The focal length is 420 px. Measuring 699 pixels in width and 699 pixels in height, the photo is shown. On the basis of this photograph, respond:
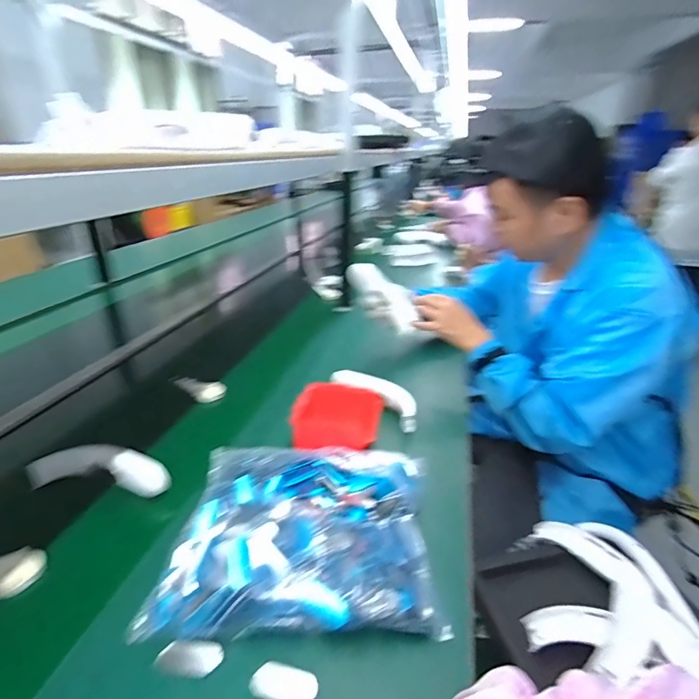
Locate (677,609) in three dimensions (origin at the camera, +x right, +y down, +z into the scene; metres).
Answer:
(0.443, 0.350, 0.573)

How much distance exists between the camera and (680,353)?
0.72 metres

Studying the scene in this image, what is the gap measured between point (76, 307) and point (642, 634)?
2353 millimetres

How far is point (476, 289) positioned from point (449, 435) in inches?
19.04

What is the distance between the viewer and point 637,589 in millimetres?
606

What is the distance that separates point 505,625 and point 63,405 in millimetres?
1688

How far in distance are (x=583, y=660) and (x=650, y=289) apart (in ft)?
1.68

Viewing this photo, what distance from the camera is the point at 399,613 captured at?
0.43 m

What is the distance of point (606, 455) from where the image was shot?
2.688ft

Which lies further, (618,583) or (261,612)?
(618,583)

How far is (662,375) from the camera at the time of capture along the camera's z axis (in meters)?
0.73

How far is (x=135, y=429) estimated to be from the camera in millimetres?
1788

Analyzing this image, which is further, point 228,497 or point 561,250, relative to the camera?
point 561,250

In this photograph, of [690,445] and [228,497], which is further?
[690,445]

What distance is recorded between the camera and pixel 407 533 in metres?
0.52

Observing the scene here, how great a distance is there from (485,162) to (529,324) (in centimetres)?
33.4

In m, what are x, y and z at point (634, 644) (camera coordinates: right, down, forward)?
(0.357, 0.369, 0.531)

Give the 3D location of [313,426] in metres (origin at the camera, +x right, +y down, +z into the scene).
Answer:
(-0.058, 0.124, 0.683)

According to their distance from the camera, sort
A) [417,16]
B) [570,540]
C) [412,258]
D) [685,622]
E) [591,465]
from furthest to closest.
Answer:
[417,16], [412,258], [591,465], [570,540], [685,622]

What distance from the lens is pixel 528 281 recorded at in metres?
0.87

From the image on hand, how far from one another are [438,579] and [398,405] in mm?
334

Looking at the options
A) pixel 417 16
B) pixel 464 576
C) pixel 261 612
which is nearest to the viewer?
pixel 261 612

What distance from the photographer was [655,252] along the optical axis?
687 millimetres
